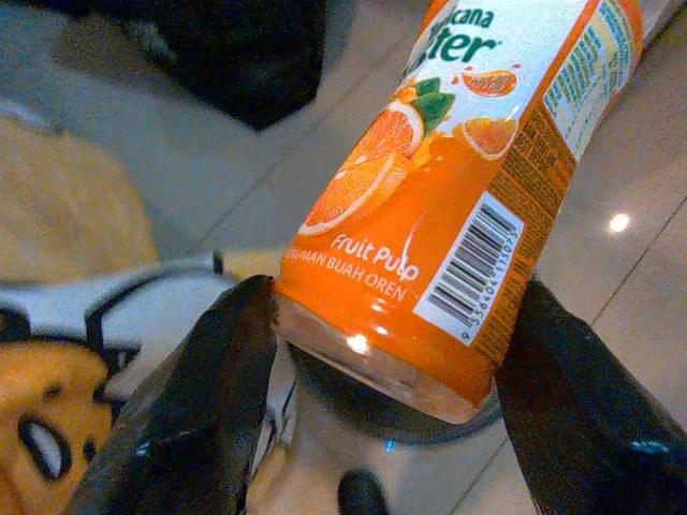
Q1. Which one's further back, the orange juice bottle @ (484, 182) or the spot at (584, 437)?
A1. The orange juice bottle @ (484, 182).

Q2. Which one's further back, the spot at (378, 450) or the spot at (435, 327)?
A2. The spot at (378, 450).

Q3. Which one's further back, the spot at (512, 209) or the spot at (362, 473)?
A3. The spot at (362, 473).

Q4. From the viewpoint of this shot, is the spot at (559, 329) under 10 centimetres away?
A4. Yes.

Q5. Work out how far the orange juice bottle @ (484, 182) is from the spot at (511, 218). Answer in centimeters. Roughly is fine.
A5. 1 centimetre.

